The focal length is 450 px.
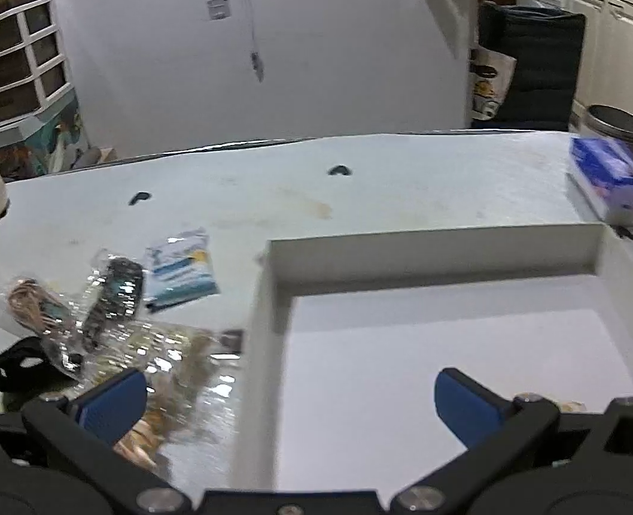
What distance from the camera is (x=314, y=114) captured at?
1.232 meters

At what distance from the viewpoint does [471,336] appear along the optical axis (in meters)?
0.342

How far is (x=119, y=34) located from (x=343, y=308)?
1110 mm

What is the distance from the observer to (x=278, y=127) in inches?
49.30

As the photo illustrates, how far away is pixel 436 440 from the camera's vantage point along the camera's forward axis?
0.277 m

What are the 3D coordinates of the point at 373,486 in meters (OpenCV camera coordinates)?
(0.037, 0.145, 0.256)

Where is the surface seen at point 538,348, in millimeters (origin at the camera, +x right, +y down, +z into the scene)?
(181, 73, 324)

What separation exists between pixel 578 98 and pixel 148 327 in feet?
8.898

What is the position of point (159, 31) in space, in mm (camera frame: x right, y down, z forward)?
(-425, -625, 1059)

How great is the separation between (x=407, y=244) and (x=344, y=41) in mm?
920

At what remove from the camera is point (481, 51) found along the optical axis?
1.166 m

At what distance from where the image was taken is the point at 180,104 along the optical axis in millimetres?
1202

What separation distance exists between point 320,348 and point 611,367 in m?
0.245

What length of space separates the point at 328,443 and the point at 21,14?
1168mm

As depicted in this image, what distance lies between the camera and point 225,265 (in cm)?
43.7

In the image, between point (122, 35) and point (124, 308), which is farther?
point (122, 35)

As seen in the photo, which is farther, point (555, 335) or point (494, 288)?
point (494, 288)

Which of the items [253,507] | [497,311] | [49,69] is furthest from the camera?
[49,69]

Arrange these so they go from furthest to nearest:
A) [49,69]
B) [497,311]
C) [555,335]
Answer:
[49,69], [497,311], [555,335]

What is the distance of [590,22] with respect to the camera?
1840mm

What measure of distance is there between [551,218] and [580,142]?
126 millimetres

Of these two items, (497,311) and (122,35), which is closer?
(497,311)

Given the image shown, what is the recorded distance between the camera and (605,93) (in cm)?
189.7
